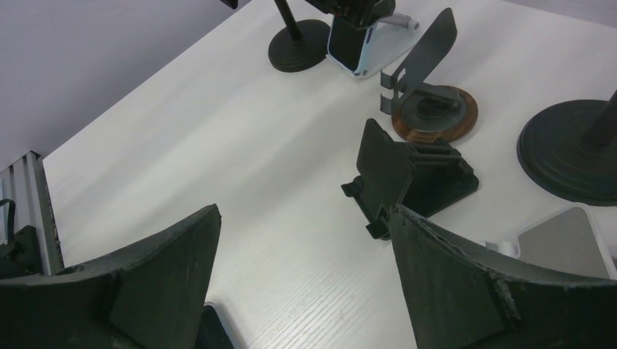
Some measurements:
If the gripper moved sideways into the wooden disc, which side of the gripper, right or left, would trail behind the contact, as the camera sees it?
left
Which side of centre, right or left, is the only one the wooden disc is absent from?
left
